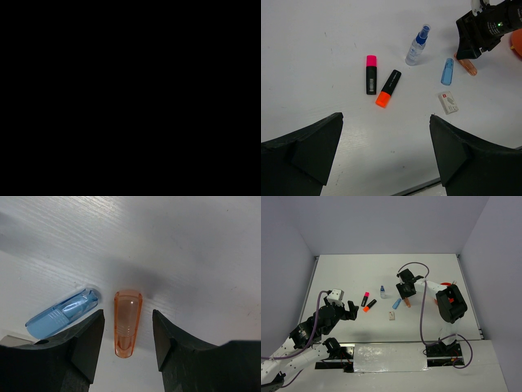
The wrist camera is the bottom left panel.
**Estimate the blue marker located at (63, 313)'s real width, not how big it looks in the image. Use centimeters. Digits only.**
2.4

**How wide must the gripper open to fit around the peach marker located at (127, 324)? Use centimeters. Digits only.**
2.5

